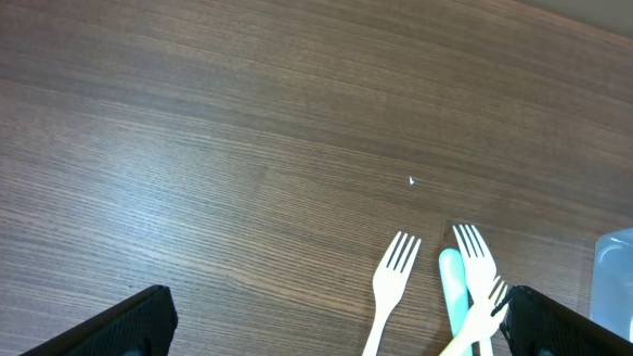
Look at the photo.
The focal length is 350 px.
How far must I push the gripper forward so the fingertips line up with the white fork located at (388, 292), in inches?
approx. 5.6 inches
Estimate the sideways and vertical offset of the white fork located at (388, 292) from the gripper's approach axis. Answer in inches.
1.5 inches right, 5.3 inches down
